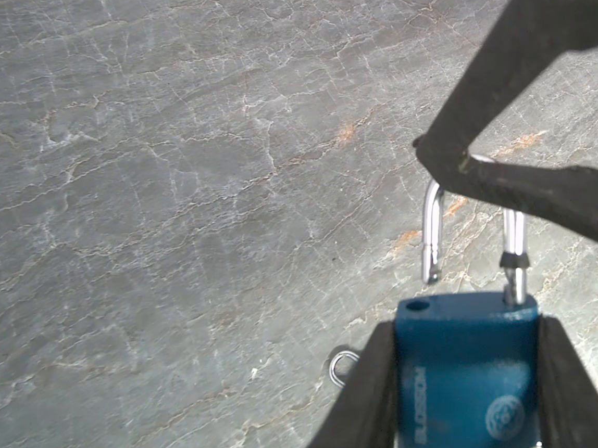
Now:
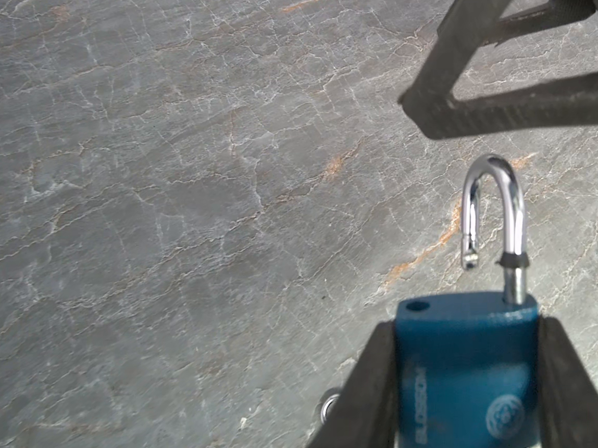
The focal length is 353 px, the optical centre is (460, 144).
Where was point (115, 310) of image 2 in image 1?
[130, 260]
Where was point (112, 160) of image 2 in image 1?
[127, 114]
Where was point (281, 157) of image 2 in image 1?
[294, 121]
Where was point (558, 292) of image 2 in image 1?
[563, 266]
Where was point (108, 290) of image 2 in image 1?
[123, 240]
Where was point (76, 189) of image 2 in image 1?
[92, 141]
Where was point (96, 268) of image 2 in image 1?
[111, 218]
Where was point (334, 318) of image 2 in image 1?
[343, 279]
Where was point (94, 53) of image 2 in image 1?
[108, 7]
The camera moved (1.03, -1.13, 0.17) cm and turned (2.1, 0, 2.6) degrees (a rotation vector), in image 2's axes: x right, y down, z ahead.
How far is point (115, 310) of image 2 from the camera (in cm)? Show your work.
Same point in image 1: (130, 260)
Lens distortion: small, but non-square pixels can throw off triangulation
Depth ≈ 24.5 cm
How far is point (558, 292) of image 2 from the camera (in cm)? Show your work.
Same point in image 1: (563, 266)
Lens distortion: small, but non-square pixels can throw off triangulation
Depth ≈ 29.6 cm
